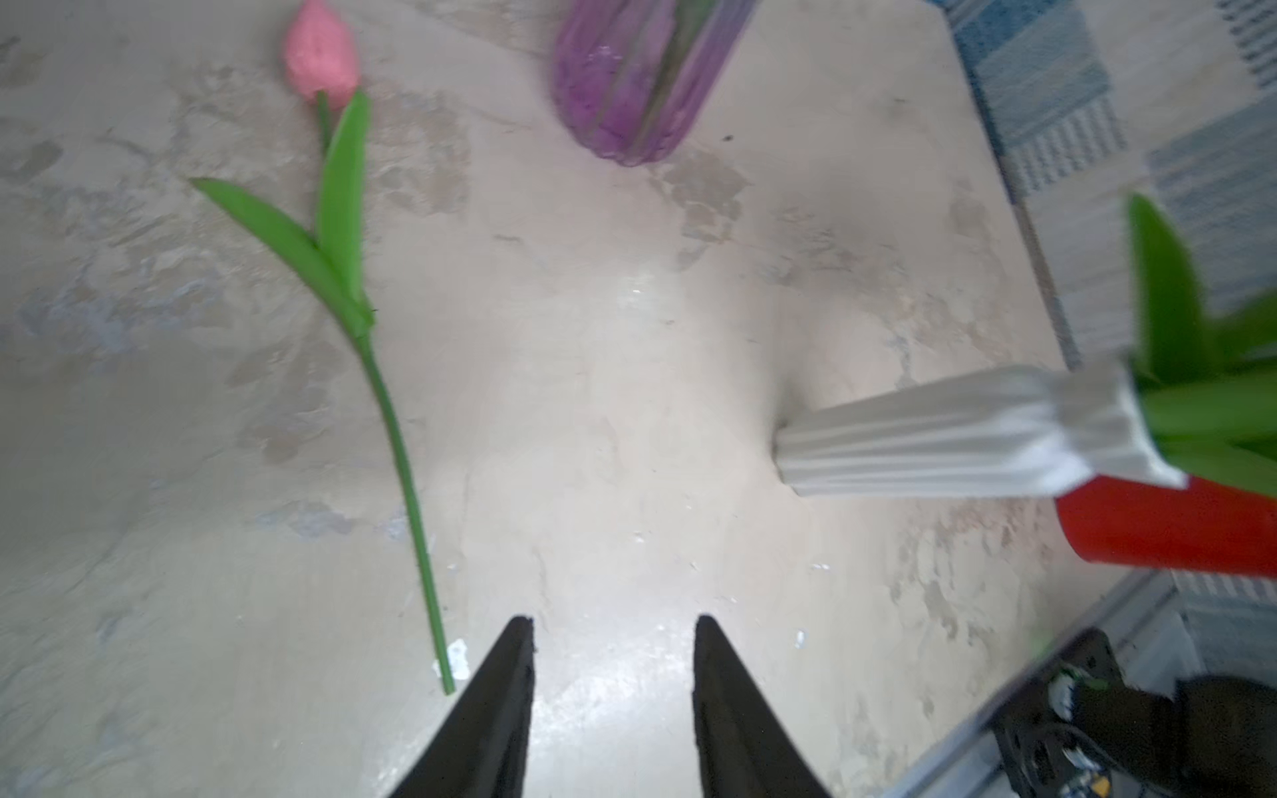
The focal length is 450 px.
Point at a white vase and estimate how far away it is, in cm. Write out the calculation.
Pixel: (1017, 430)
Edges: (975, 373), (983, 496)
Apparent size = √((983 − 975)² + (496 − 373)²) = 123 px
Actual size ≈ 5.7 cm
Distance = focal length × actual size / apparent size = 450 × 5.7 / 123 = 20.9 cm
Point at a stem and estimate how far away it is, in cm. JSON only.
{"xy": [361, 342], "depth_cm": 22.9}
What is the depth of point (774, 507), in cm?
32.1
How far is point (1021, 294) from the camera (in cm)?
54.2
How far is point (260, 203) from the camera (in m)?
0.221
